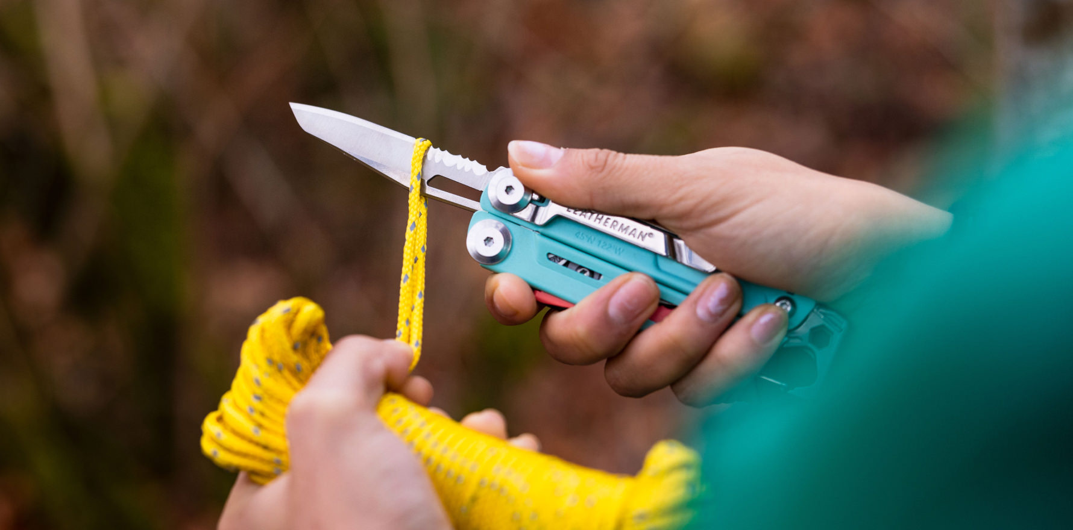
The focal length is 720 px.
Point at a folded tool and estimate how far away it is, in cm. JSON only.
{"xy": [578, 245], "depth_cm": 21.7}
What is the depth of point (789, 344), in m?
0.22
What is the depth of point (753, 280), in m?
0.22
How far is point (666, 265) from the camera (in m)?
0.22
